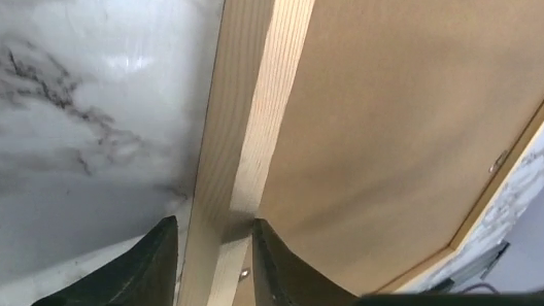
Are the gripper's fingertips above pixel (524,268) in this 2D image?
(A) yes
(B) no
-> (A)
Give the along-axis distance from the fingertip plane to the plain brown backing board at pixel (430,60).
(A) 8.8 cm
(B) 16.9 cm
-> (A)
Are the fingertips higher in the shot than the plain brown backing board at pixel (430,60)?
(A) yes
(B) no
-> (B)
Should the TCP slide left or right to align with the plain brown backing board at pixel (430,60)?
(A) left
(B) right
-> (B)
